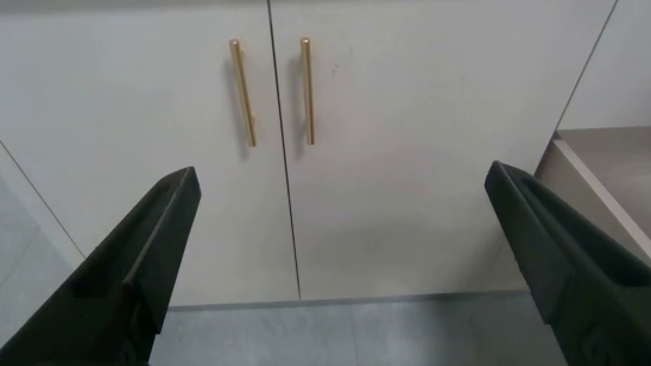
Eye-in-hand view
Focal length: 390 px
Query: How far off is the cabinet doors seen at [414, 155] from whoever took this picture?
Result: I'd estimate 590 mm.
Query: Estimate depth: point [267, 279].
Result: Around 790 mm.
Query: Give me the range from the camera to point [20, 157].
Result: I'd estimate 551 mm.
Query: From the camera, how far is point [200, 93]?
Result: Its depth is about 499 mm.
Query: How far away from the viewer does point [345, 114] sit?
Result: Roughly 535 mm from the viewpoint.
Query: Say which is nearer to the lens: point [579, 119] or point [70, 52].
Result: Pretty sure it's point [70, 52].
